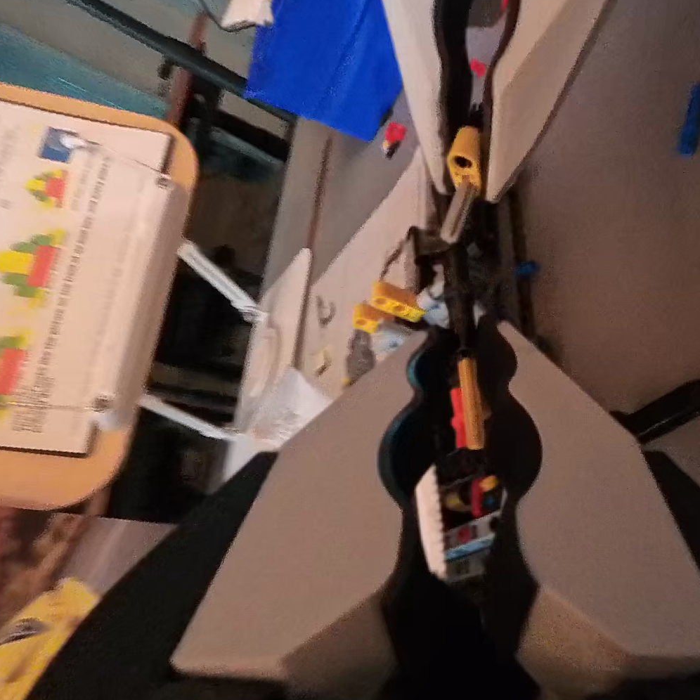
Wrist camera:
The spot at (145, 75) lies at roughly 4.619 meters from the camera.
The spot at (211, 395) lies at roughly 1.709 meters from the camera.
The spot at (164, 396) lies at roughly 1.694 meters from the camera.
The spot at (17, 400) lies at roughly 0.463 meters from the camera.
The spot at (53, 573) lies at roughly 0.395 meters from the camera.
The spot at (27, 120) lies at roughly 0.551 meters from the camera.
